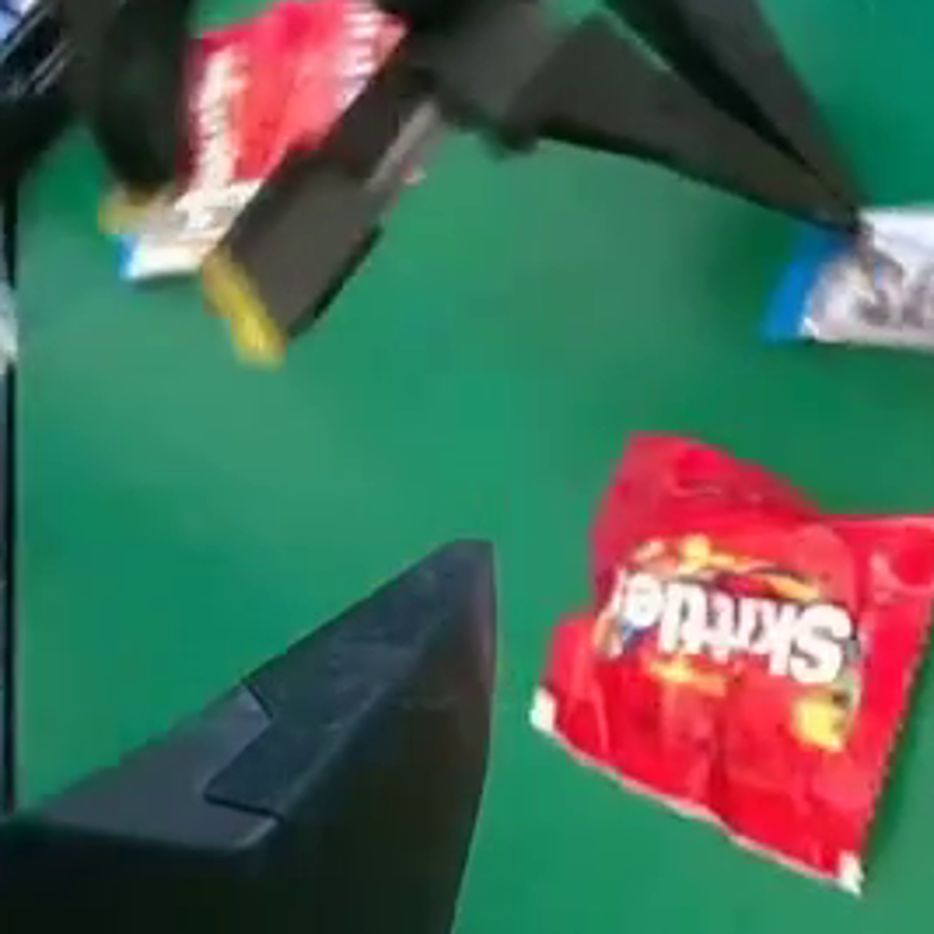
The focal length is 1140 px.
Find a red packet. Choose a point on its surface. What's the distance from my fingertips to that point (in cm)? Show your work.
Where the fingertips would meet: at (750, 583), depth ≈ 10.9 cm
Red packet: at (736, 655), depth ≈ 22.1 cm
Forward = object depth - fingertip depth = 22.1 - 10.9 = 11.2 cm
Right of the fingertips ≈ 0.8 cm
Down from the fingertips ≈ 3.3 cm
Distance = sqrt(forward^2 + right^2 + down^2) = sqrt(11.2^2 + 0.8^2 + 3.3^2) = 11.7 cm
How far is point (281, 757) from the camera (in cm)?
6.5
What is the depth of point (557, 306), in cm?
29.0
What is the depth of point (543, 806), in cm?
24.4
